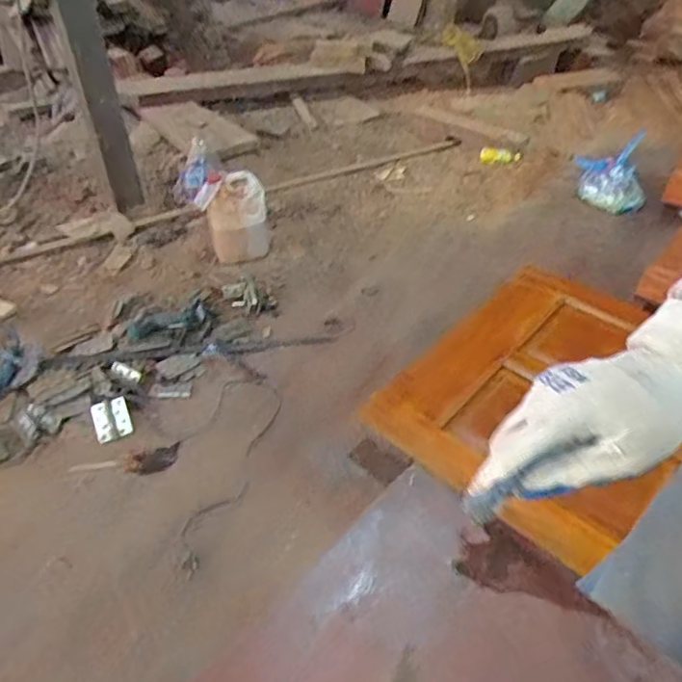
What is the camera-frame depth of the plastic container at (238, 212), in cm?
190.5
